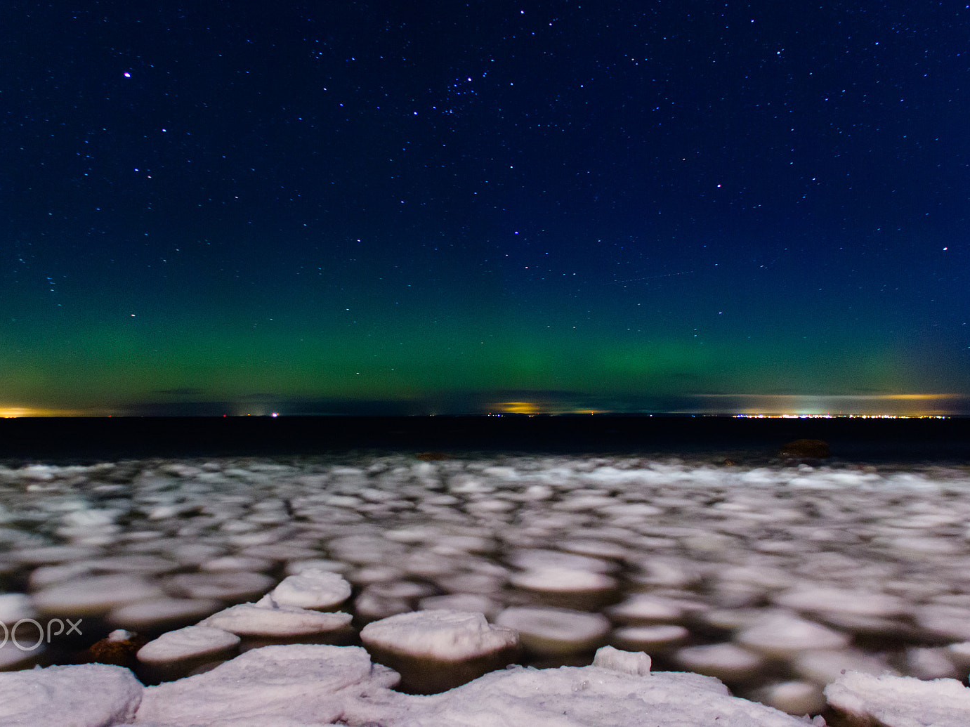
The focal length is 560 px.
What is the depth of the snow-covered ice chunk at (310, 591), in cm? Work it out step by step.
Edges: (272, 590), (350, 594)
Actual size ≈ 27.0 cm
Size in the image = √((350 − 272)² + (594 − 590)²) = 78 px
Distance from the camera = focal length × actual size / size in the image = 560 × 27.0 / 78 = 193.8 cm
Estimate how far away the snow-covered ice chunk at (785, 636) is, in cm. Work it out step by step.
Edges: (743, 629), (846, 643)
Actual size ≈ 30.2 cm
Size in the image = √((846 − 743)² + (643 − 629)²) = 104 px
Distance from the camera = focal length × actual size / size in the image = 560 × 30.2 / 104 = 162.6 cm
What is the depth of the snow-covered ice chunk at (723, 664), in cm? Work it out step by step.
Edges: (679, 649), (755, 670)
Actual size ≈ 20.9 cm
Size in the image = √((755 − 679)² + (670 − 649)²) = 79 px
Distance from the camera = focal length × actual size / size in the image = 560 × 20.9 / 79 = 148.2 cm
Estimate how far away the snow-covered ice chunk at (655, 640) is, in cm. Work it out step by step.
Edges: (614, 639), (688, 633)
Actual size ≈ 22.0 cm
Size in the image = √((688 − 614)² + (639 − 633)²) = 74 px
Distance from the camera = focal length × actual size / size in the image = 560 × 22.0 / 74 = 166.5 cm
